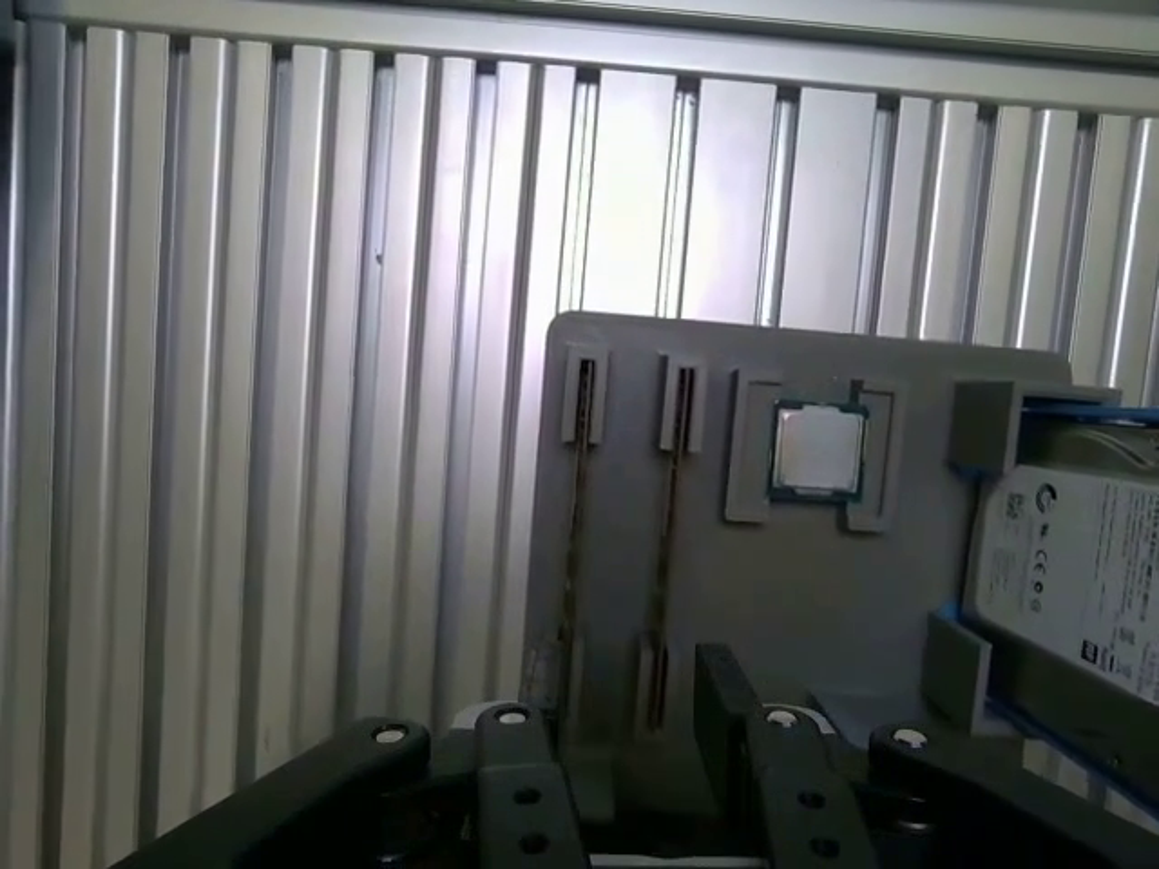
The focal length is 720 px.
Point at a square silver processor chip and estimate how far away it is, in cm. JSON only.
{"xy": [819, 439], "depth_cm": 26.8}
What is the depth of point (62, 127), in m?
0.28
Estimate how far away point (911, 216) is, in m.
0.28
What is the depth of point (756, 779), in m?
0.10
